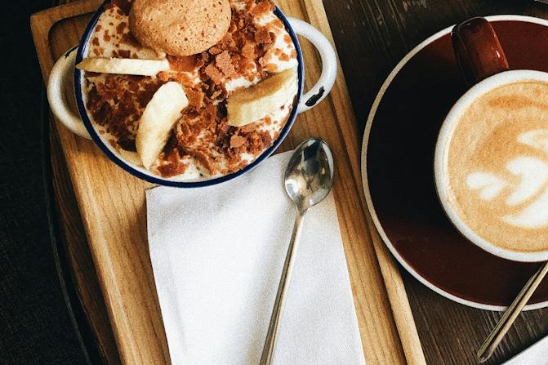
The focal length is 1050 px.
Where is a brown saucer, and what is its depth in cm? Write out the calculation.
Pixel: (413, 168)
Edges: (447, 296), (528, 20)
Size in the image = √((528 − 447)² + (296 − 20)²) = 288 px
Real size ≈ 15.0 cm
Distance = focal length × real size / size in the image = 1050 × 15.0 / 288 = 54.7 cm
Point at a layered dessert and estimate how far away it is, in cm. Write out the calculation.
Pixel: (189, 77)
Edges: (82, 78), (297, 74)
Size in the image = √((297 − 82)² + (78 − 74)²) = 215 px
Real size ≈ 10.1 cm
Distance = focal length × real size / size in the image = 1050 × 10.1 / 215 = 49.3 cm
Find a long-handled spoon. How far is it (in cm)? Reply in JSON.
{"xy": [304, 198], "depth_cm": 54.0}
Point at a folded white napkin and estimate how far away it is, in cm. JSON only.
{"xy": [229, 345], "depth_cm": 53.3}
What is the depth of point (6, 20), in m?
0.714
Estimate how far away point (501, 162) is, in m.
0.508
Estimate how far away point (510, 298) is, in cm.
53.7
